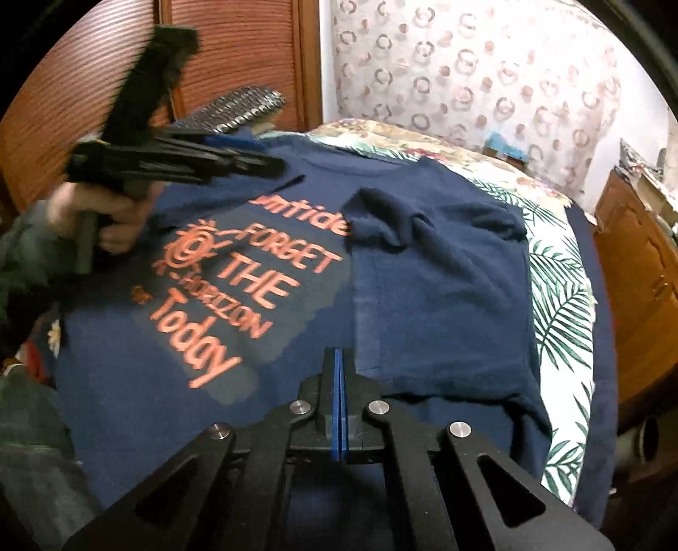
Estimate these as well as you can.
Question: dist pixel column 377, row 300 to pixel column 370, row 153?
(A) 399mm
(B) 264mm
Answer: (B)

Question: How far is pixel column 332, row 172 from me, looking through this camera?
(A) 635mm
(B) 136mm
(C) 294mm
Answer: (C)

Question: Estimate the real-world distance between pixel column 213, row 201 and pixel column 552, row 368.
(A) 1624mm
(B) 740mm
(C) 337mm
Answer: (C)

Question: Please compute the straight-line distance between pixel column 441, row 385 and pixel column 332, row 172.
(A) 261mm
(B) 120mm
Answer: (A)

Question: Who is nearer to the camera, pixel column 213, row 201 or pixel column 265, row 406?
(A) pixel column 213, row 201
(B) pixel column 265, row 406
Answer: (B)

